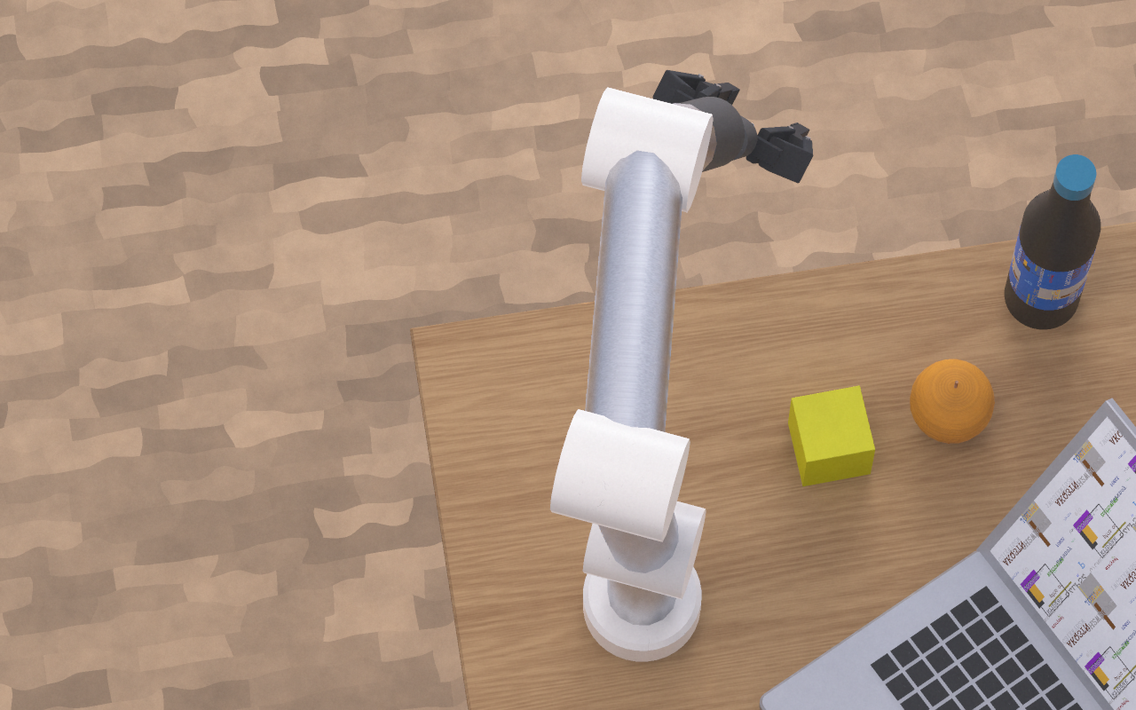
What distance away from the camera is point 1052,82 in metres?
3.976

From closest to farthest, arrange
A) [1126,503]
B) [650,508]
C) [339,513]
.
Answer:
[650,508]
[1126,503]
[339,513]

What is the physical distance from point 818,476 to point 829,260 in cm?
94.4

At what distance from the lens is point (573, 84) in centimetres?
397.8

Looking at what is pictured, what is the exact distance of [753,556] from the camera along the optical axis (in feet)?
9.756

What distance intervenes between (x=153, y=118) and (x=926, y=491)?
1.253 meters

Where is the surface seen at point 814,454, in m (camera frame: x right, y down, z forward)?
(0.189, 0.077, 2.947)

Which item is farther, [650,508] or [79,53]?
[79,53]

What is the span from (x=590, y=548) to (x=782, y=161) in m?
0.314

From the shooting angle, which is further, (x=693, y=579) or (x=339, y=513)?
(x=339, y=513)

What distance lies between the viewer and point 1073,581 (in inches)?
114.12

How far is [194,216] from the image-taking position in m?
3.923

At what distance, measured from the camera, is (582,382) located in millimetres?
3029

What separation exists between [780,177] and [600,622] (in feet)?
3.633

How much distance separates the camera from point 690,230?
3915 millimetres

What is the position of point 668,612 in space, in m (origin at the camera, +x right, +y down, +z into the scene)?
(0.077, 0.196, 2.918)

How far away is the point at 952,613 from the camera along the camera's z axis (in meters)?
2.941
